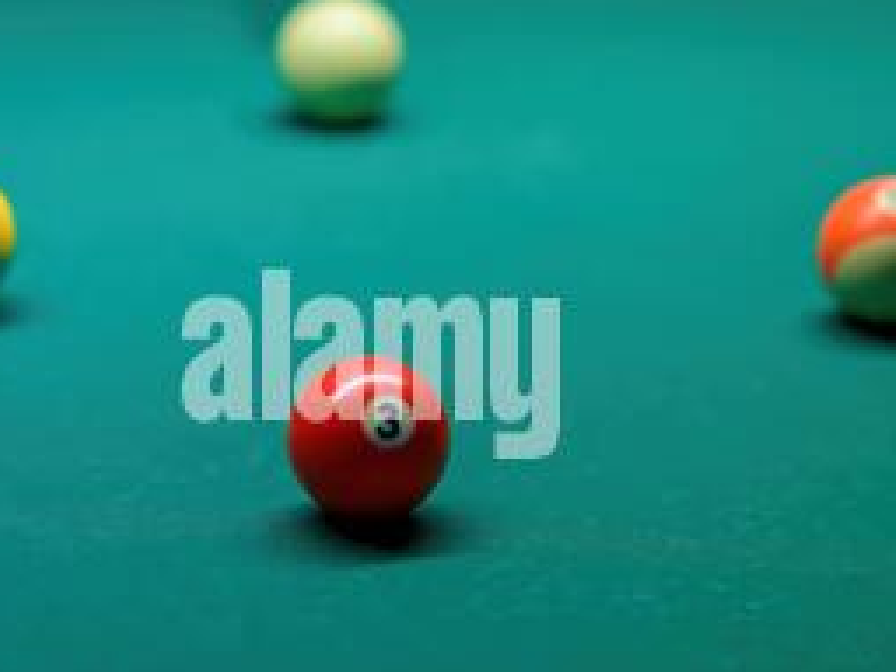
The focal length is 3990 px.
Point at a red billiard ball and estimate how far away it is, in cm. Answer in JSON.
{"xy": [369, 439], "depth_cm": 137.2}
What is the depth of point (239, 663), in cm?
126.0
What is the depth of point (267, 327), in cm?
156.7
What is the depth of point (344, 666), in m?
1.260
